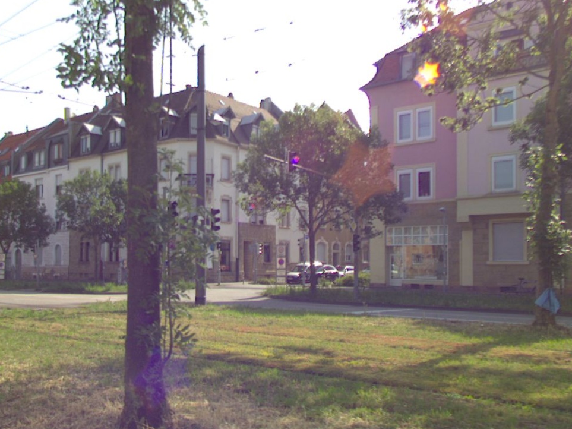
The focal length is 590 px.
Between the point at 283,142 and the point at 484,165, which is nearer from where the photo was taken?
the point at 283,142

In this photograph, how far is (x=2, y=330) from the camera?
11987 millimetres

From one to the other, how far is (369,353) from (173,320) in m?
7.32

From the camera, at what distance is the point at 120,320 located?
14.7 meters

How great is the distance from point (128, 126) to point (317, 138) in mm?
24931

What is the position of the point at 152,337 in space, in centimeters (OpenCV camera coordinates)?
(-252, 227, 1087)

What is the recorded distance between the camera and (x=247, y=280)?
52611 mm

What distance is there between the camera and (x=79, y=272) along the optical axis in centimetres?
5507

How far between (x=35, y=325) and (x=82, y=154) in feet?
152

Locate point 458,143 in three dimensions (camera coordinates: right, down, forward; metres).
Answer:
(9.28, -3.74, 34.67)

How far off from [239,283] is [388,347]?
41177 millimetres

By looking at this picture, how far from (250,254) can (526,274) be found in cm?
2503

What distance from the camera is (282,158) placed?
1168 inches

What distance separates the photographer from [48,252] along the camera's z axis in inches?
1910

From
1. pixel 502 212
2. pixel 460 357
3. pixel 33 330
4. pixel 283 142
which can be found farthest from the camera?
pixel 502 212

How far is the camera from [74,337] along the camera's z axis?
11.0m

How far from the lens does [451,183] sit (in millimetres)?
35781

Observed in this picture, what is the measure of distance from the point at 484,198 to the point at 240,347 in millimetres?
26450

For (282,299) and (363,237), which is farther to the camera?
(363,237)

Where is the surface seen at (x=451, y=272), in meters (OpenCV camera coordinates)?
(9.25, 3.24, 35.38)

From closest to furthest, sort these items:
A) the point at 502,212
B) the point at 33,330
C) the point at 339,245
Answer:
the point at 33,330, the point at 502,212, the point at 339,245

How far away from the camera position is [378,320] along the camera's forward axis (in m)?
16.0

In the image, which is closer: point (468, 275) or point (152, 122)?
point (152, 122)
